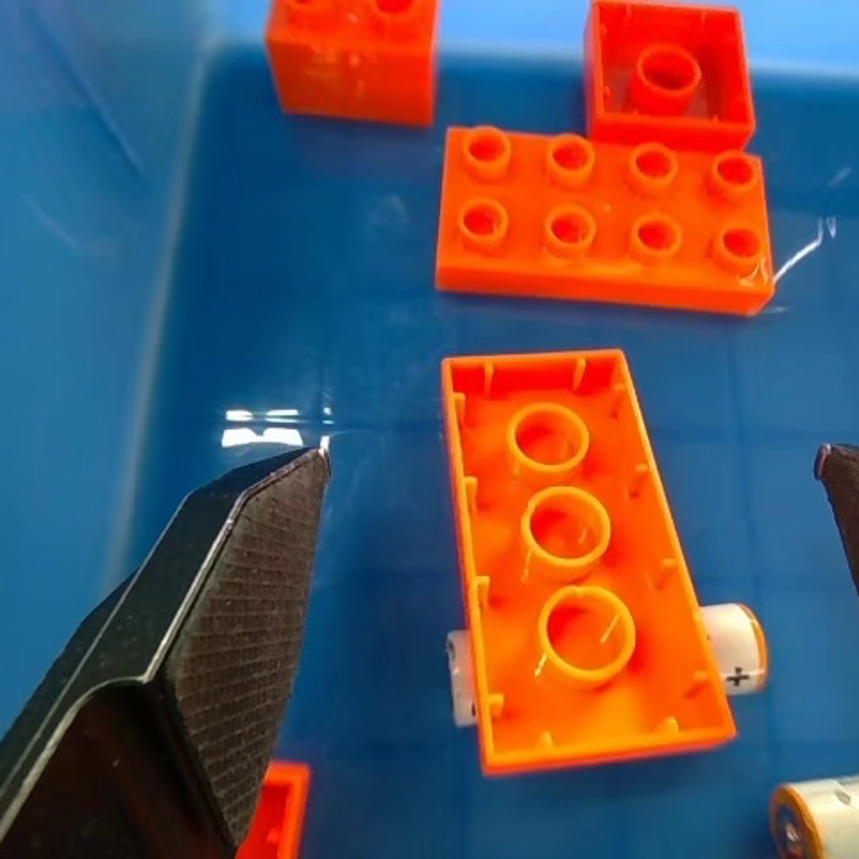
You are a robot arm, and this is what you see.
Question: Would the orange brick at (562, 215) go between two walls 1.4 centimetres apart? Yes or no?
Answer: no

Question: The length of the orange brick at (562, 215) is what? Roughly is fine. Write numbers in words.
Answer: seven centimetres

